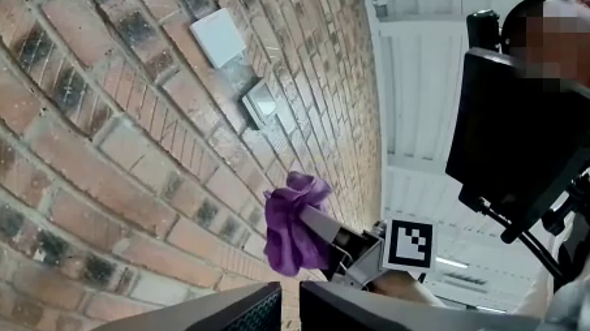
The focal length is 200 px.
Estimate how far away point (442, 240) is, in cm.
273.6
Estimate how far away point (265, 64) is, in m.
0.417
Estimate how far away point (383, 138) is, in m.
1.650
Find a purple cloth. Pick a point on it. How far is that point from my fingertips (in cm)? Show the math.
Where the fingertips would meet: pixel (297, 266), depth ≈ 11.0 cm
Purple cloth: pixel (291, 249), depth ≈ 27.4 cm
Forward = object depth − fingertip depth = 27.4 − 11.0 = 16.4 cm
Right of the fingertips ≈ 0.2 cm
Down from the fingertips ≈ 5.3 cm
Total distance = √(forward² + right² + down²) = √(16.4² + 0.2² + 5.3²) = 17.2 cm
